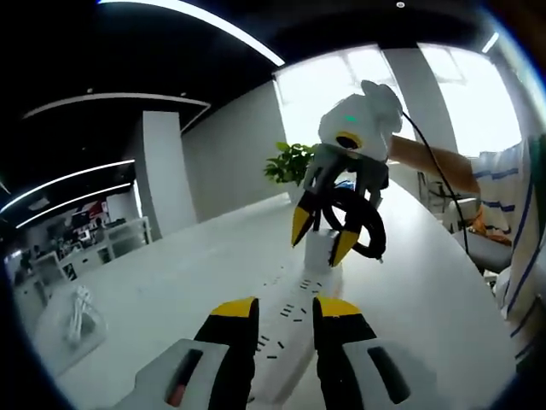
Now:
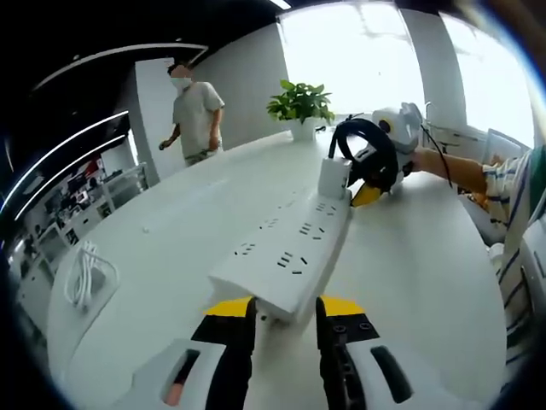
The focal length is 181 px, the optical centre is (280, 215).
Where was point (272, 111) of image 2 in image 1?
[269, 174]
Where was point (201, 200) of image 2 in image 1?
[196, 265]
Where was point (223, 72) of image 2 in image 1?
[224, 132]
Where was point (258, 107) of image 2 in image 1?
[256, 168]
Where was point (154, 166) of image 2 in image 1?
[156, 221]
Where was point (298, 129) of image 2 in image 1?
[294, 191]
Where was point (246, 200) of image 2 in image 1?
[238, 269]
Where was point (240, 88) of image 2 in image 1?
[240, 148]
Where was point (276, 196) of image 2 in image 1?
[268, 266]
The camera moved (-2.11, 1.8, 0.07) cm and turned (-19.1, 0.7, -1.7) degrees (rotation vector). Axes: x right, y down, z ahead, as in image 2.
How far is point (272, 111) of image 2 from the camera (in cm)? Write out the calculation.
Match in image 1: (269, 174)
Lens distortion: too large to triangulate
Estimated depth ≈ 95.2 cm
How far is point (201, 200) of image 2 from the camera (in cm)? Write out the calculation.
Match in image 1: (196, 265)
Lens distortion: too large to triangulate
Estimated depth ≈ 40.5 cm
